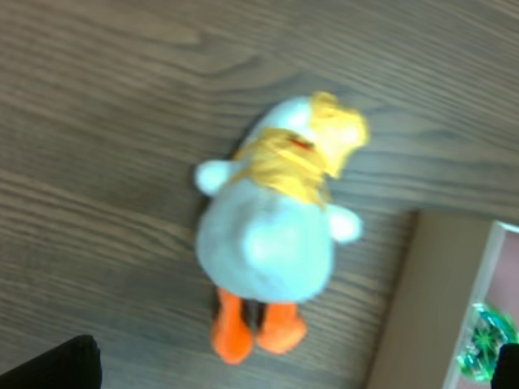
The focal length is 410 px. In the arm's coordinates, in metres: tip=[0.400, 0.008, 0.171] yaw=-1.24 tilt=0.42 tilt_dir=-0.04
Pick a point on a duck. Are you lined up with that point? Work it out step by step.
Duck: at (275, 226)
Where the gripper would land: (263, 267)
Error right in the image ≈ 0.006 m
Error up in the image ≈ 0.020 m
Image right, in the arm's axes = (cos(yaw), sin(yaw)) = (cos(-1.24), sin(-1.24)) = (0.325, -0.946)
Image up, in the arm's axes = (-sin(yaw), cos(yaw)) = (0.946, 0.325)
Move = error right × image right + error up × image up = 0.006 × (0.325, -0.946) + 0.020 × (0.946, 0.325) = (0.021, 0.001) m
Target = tip + move = (0.400, 0.008) + (0.021, 0.001) = (0.421, 0.009) m
Distance to move = √(0.021² + 0.001²) = 0.021 m
Lined up (within 0.02 m)? 0.021 ≥ 0.02, so no
